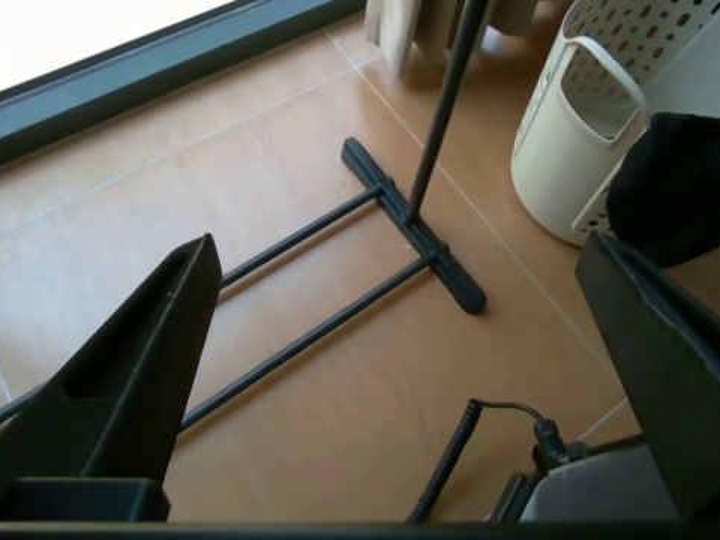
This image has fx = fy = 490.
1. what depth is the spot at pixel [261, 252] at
86.4 centimeters
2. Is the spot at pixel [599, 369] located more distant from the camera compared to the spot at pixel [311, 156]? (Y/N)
N
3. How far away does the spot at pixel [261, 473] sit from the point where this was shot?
74.5 centimeters
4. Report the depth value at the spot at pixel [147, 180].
93.5 centimeters
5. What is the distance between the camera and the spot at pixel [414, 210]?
85.6 centimeters
